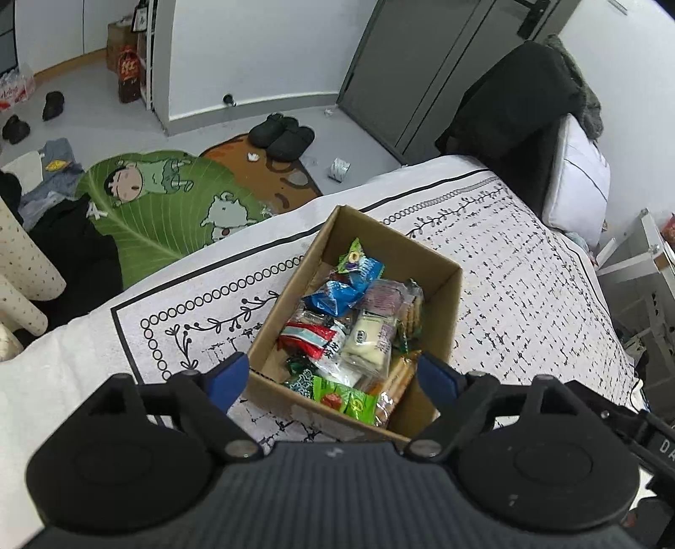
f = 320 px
Tell me the distance from the camera to the spot at pixel column 517, row 317. I need it in centimetres. Roughly is fine. Reply in plain English.
Answer:
44 cm, roughly.
Tell me the distance from the camera to the spot at pixel column 246, row 332. I need it in centimetres. Roughly is fine. Reply in plain English.
Answer:
32 cm, roughly.
Tell me the distance from the camera to the spot at pixel column 71, row 360. I need it in centimetres. Roughly is fine. Reply in plain English.
Answer:
23 cm, roughly.
Tell me the distance from the camera to the spot at pixel column 218, row 56. I need it in centimetres. Roughly is fine. Reply in plain English.
Answer:
89 cm, roughly.
Tell me the distance from the camera to the spot at pixel column 374, row 51. I need it in centimetres. Roughly is fine. Reply in plain English.
Answer:
119 cm, roughly.
Tell me the distance from the camera to the spot at pixel column 567, row 286. I need it in centimetres. Roughly is fine. Reply in plain English.
Answer:
53 cm, roughly.
